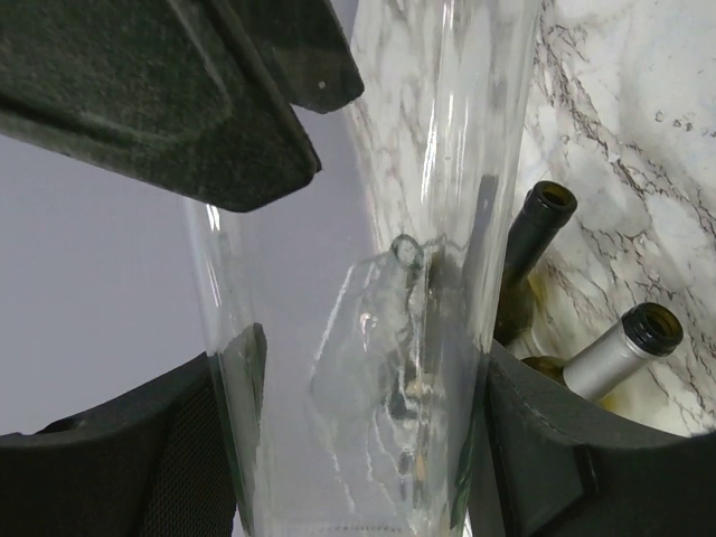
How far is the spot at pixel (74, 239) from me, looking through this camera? Approximately 23.9 in.
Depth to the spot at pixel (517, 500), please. Approximately 3.4 in.
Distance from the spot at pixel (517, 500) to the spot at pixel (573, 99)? Approximately 12.1 in.
